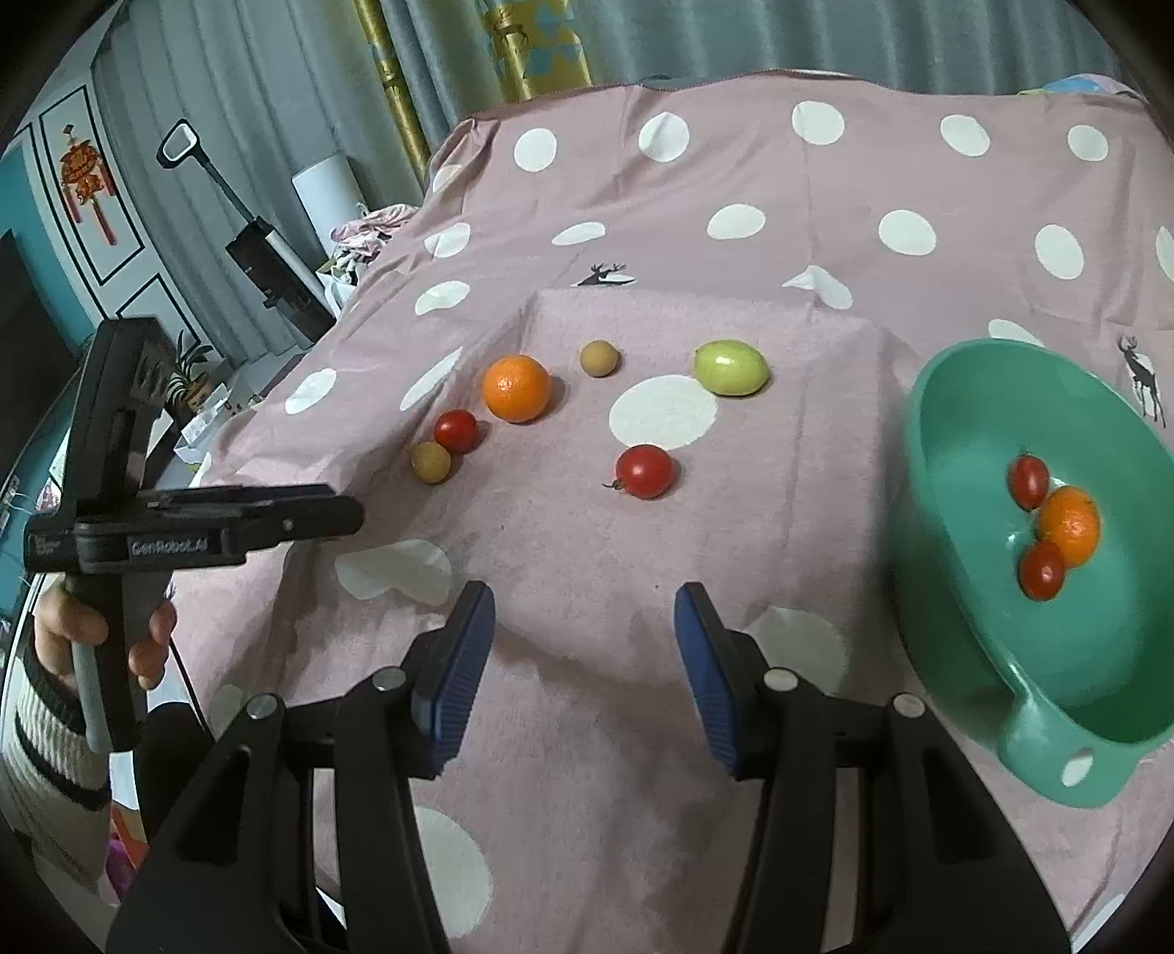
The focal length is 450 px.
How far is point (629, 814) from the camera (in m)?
0.122
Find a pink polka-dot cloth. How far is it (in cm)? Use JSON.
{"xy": [844, 184], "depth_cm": 37.4}
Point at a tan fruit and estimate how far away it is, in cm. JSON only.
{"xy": [431, 463], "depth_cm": 27.5}
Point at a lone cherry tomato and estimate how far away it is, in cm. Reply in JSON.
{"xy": [644, 472], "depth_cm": 22.7}
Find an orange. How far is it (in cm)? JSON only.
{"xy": [516, 387], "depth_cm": 28.3}
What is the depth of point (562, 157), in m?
0.513
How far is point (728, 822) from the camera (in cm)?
11.0
